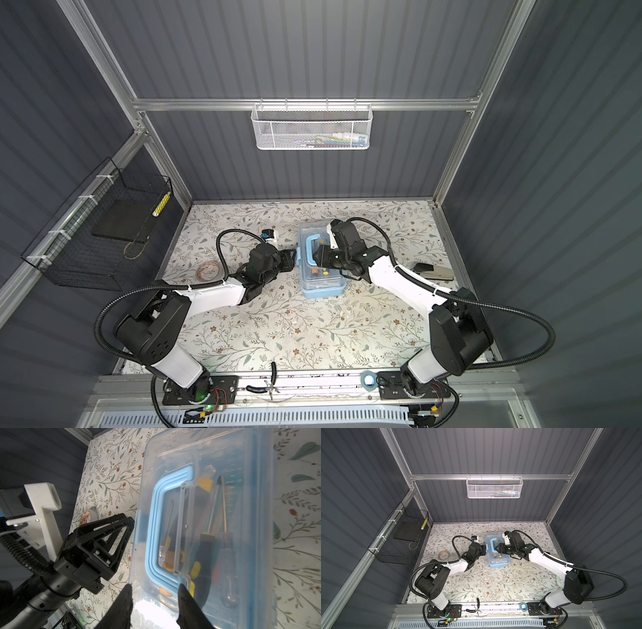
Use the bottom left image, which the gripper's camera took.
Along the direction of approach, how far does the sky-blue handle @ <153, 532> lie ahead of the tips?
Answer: Roughly 61 millimeters.
